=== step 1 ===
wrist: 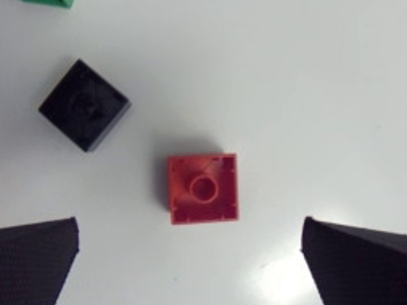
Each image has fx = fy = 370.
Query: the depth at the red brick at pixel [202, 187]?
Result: It's roughly 0.173 meters from the lens.
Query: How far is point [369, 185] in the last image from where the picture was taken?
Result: Estimated at 0.200 meters.
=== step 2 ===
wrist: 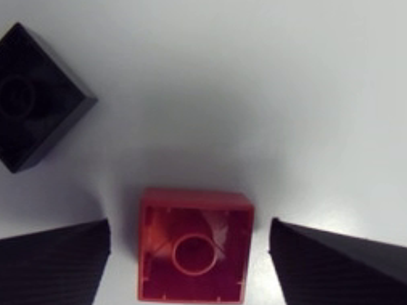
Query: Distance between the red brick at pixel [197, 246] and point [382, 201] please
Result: 0.073 meters
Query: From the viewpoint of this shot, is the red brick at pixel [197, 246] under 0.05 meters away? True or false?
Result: False
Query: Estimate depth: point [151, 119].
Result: It's 0.119 meters away.
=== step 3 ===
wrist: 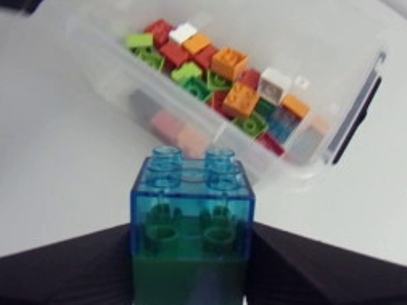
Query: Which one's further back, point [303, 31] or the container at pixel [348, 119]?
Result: Farther: point [303, 31]
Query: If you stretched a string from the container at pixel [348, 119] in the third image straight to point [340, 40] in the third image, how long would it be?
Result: Roughly 0.110 meters.
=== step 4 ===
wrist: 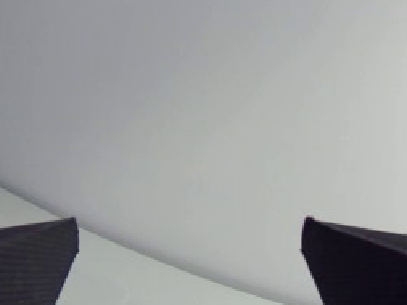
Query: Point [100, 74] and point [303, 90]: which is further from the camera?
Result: Point [100, 74] is further.
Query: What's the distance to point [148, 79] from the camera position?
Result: The depth is 0.593 meters.
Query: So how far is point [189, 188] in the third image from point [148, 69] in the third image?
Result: Looks like 0.166 meters.
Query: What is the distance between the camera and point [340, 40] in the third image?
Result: That's 0.322 meters.
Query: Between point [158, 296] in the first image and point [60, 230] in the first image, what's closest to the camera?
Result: The closer one is point [60, 230] in the first image.
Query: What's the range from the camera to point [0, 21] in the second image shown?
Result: 0.112 meters, roughly.
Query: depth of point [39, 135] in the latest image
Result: Approximately 0.686 meters.
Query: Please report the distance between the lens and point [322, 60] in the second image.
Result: Maybe 0.121 meters.
